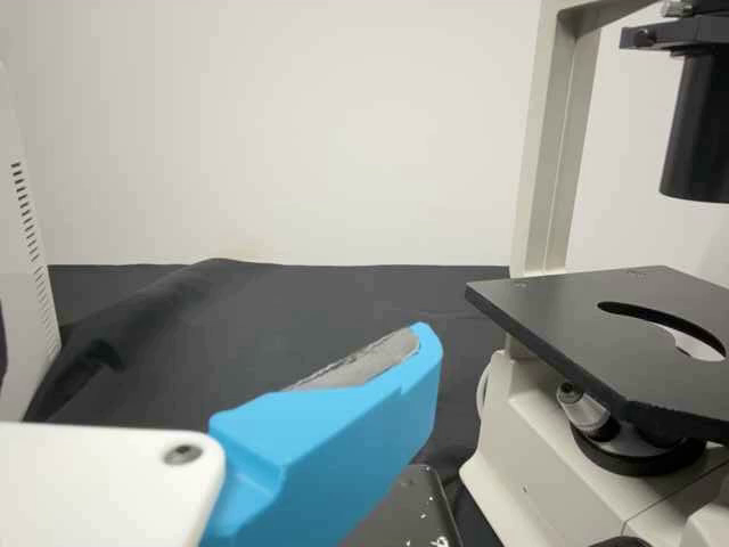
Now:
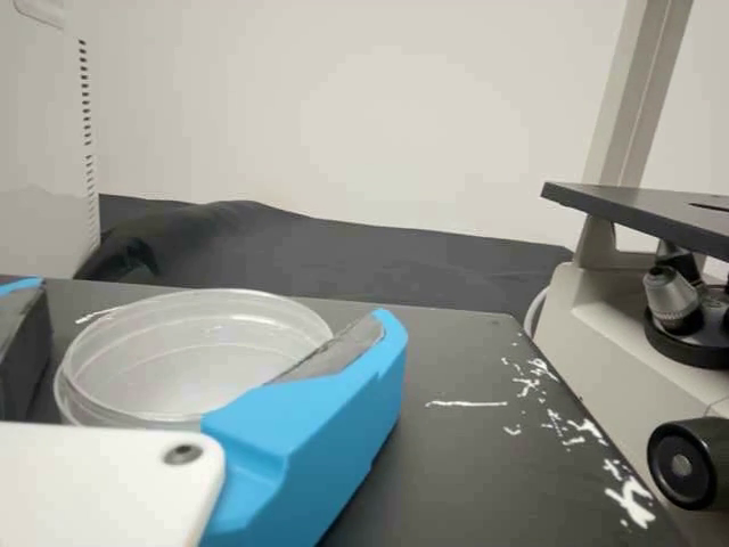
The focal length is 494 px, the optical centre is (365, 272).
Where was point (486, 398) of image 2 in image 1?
out of view
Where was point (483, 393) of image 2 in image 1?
out of view
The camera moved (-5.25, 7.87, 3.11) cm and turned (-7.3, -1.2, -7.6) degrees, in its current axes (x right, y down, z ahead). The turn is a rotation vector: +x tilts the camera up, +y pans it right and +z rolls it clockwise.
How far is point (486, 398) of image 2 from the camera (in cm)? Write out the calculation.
Same point in image 1: out of view, so can't triangulate
Depth by eye ≈ 13.5 cm
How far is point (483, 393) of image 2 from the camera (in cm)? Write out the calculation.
Same point in image 1: out of view, so can't triangulate
Depth by eye ≈ 13.7 cm
